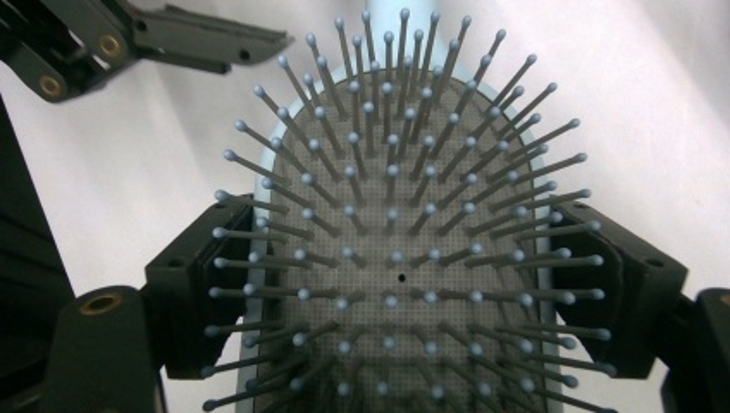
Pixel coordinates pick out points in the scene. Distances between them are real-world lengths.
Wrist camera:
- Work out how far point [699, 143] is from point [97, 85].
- roughly 20.9 centimetres
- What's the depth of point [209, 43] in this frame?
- Maybe 10.0 centimetres.
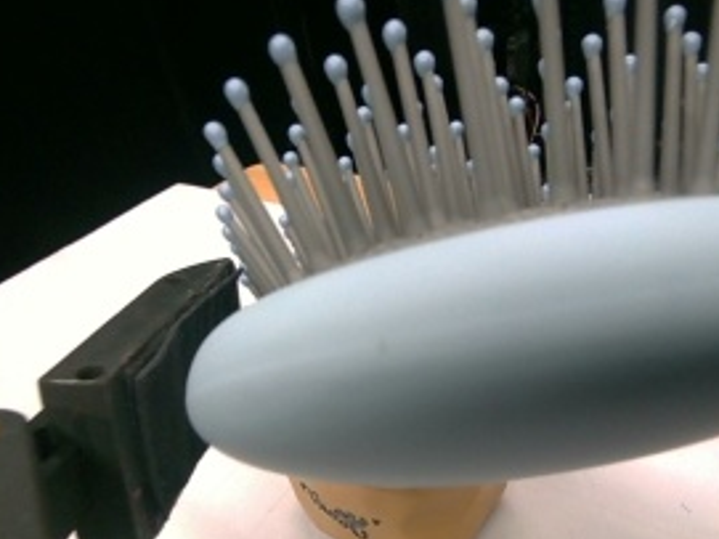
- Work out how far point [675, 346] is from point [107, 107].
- roughly 130.9 centimetres
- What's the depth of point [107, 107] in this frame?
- Maybe 120.5 centimetres.
